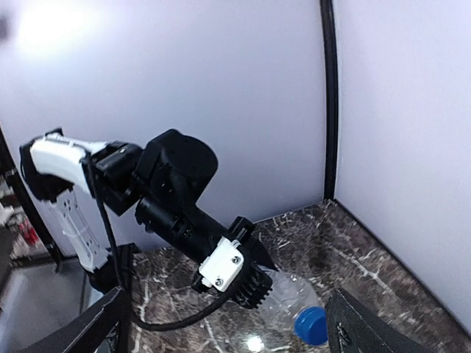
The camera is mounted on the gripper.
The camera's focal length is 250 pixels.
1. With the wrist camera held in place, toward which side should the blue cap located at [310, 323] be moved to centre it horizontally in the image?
left
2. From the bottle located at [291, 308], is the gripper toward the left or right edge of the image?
left
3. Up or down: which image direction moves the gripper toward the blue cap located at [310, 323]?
down
